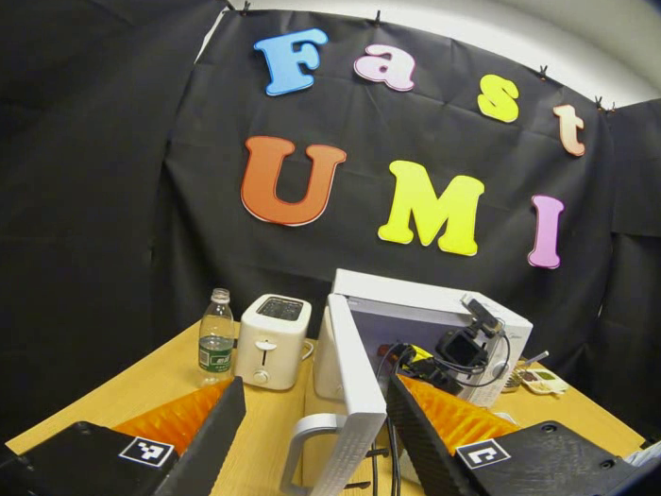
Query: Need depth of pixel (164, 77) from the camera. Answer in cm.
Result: ~66.8 cm
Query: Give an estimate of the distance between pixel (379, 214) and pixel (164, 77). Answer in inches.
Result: ~32.6 in
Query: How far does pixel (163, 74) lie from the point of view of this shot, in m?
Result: ~0.657 m
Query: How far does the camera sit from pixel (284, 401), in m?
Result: ~0.472 m
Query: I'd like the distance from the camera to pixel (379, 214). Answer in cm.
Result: ~90.0 cm
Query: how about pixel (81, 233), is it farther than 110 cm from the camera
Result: No
